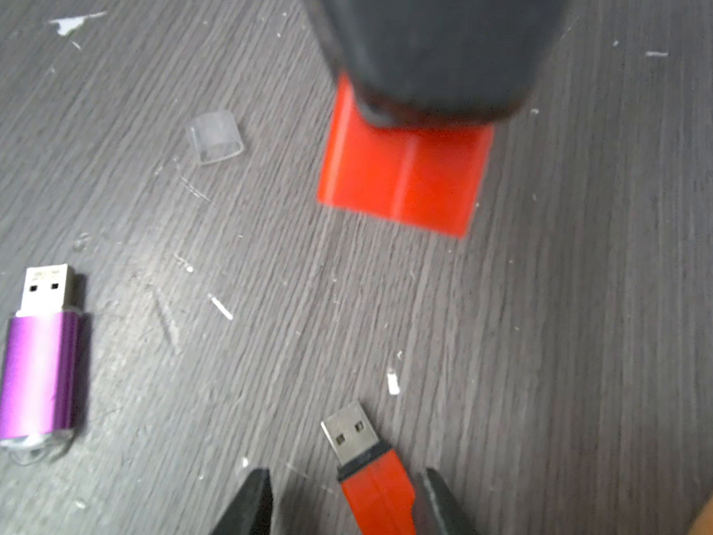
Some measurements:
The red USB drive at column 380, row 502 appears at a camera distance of 10 cm.
